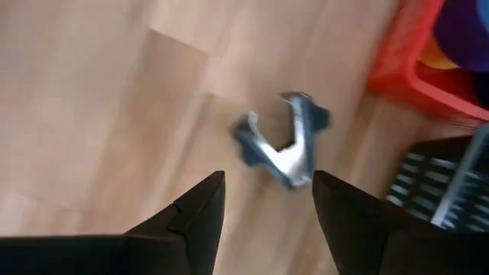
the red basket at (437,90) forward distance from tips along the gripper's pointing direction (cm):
0.5
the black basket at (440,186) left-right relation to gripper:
right
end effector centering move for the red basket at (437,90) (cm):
6.7 to the right, 3.9 up
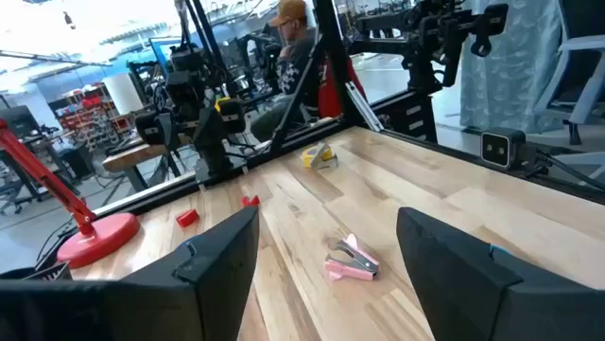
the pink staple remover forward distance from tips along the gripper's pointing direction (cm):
17.1
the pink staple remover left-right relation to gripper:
right
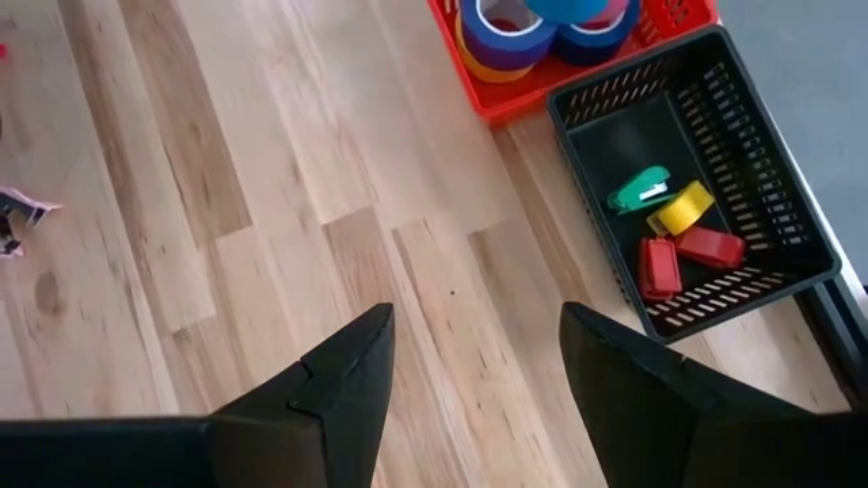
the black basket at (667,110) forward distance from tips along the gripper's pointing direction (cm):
21.5
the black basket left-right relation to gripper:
right
